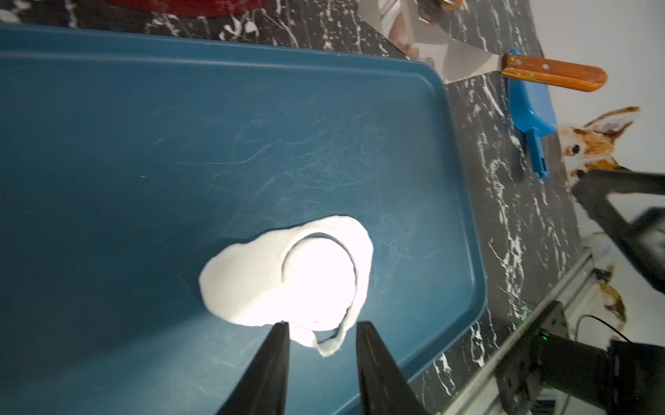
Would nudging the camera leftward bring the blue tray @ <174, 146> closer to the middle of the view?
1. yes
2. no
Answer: 1
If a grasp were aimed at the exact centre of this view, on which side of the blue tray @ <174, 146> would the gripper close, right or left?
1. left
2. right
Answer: 2
